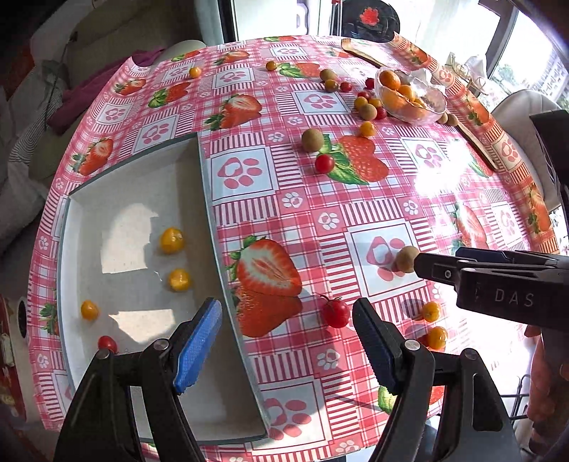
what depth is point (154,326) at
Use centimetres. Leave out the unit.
16.2
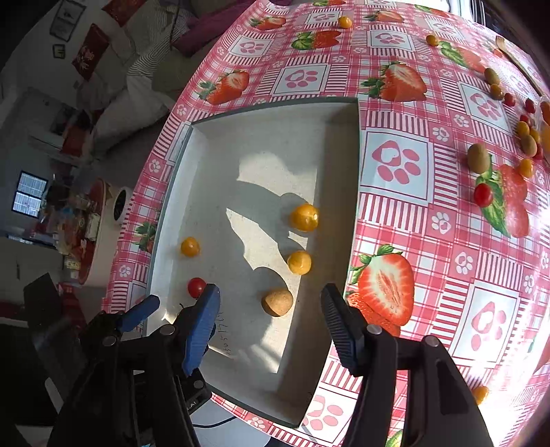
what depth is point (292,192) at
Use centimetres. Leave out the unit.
19.4
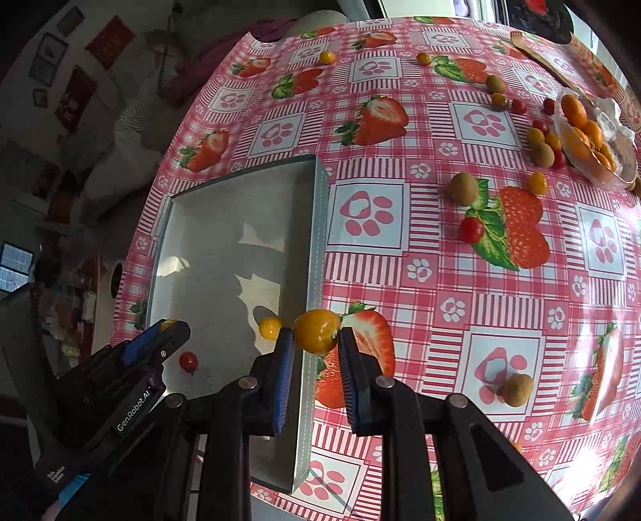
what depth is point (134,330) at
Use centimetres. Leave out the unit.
26.8
